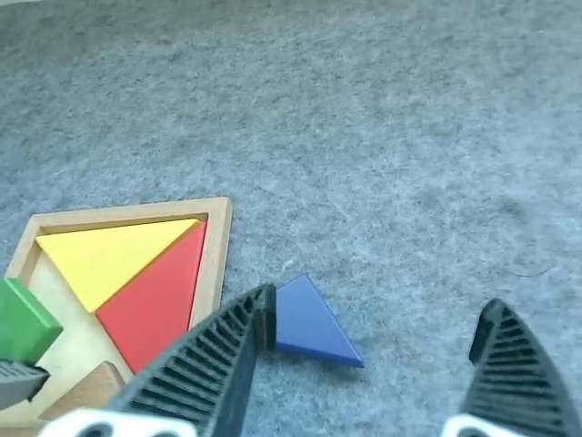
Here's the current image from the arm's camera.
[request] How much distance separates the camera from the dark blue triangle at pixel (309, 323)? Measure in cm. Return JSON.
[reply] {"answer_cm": 17.2}
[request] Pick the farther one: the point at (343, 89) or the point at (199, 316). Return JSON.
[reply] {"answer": "point at (343, 89)"}
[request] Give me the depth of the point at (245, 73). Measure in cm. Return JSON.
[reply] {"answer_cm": 28.9}
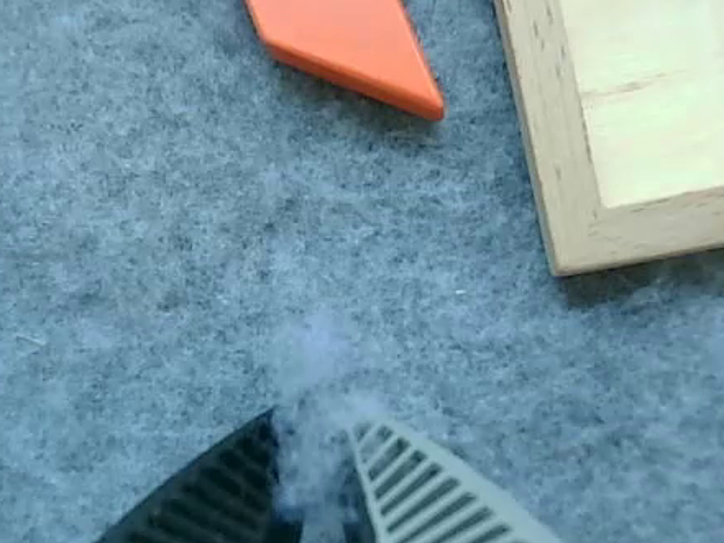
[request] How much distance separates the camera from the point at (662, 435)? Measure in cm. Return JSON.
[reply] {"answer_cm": 12.3}
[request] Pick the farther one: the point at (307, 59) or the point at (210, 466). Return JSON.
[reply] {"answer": "point at (307, 59)"}
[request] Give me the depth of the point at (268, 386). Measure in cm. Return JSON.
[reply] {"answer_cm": 13.3}
